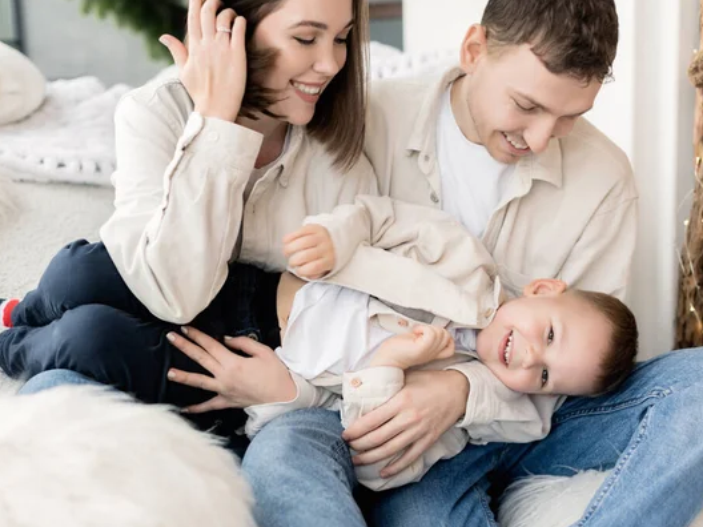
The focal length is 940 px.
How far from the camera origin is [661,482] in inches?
44.8

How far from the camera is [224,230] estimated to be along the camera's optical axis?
1263 millimetres

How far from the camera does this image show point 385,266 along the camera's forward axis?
1324 millimetres

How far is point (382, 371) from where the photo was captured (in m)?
1.25

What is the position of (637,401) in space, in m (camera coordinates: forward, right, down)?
(1.31, 0.40, 0.19)

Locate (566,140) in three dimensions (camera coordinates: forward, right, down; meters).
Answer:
(1.51, 0.34, -0.20)

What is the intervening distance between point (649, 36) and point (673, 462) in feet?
3.34

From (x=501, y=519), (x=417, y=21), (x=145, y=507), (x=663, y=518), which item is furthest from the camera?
(x=417, y=21)

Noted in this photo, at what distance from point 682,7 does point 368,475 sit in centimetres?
114

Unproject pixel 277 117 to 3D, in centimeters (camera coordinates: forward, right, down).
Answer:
(137, -11, -21)

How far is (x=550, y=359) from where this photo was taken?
129 centimetres

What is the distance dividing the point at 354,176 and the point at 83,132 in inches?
33.8

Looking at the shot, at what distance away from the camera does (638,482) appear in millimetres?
1155

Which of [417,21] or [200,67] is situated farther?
[417,21]

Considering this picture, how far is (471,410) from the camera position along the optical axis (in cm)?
128

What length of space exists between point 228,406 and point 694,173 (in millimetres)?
1129

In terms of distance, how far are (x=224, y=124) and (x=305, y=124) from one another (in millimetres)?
216

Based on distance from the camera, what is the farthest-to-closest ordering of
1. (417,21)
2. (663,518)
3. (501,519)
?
1. (417,21)
2. (501,519)
3. (663,518)

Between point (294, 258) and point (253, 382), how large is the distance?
0.58 feet

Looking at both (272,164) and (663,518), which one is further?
(272,164)

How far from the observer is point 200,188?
1236 millimetres

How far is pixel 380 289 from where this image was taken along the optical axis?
1.31 meters
